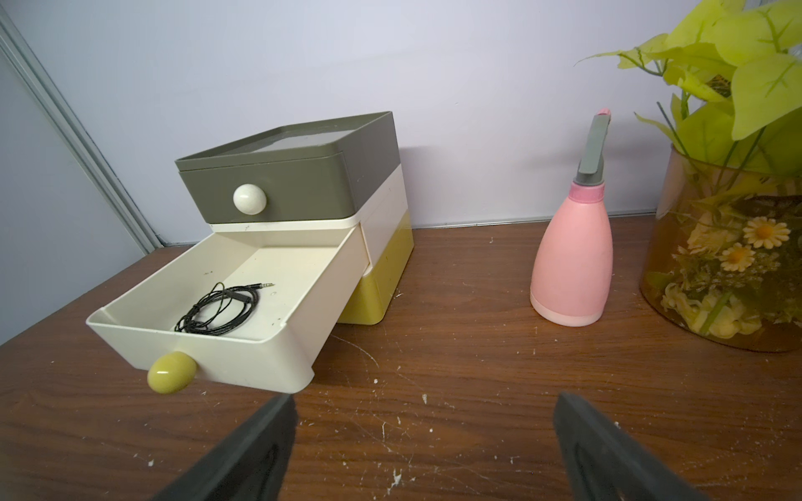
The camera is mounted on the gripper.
Q1. To turn away from the white knob near (249, 195), should the wrist camera pan right or left?
A1. right

Q2. Should a stitched panorama frame go on the left or right edge to reveal more space on the side of the gripper opposite the yellow knob near (171, 373)?
A2. right

